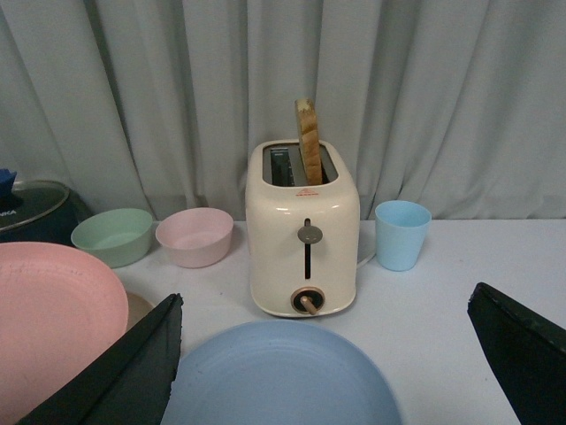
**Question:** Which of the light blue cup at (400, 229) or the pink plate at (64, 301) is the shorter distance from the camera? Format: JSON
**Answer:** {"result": "pink plate"}

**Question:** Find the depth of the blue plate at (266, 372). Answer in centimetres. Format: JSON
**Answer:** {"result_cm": 36.2}

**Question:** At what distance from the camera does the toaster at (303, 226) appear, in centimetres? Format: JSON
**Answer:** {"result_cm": 35.5}

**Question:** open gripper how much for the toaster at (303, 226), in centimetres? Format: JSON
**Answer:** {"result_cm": 12.0}

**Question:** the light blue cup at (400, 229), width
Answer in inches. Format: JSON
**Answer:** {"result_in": 2.5}

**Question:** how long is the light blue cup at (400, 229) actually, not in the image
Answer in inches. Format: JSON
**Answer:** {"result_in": 3.9}

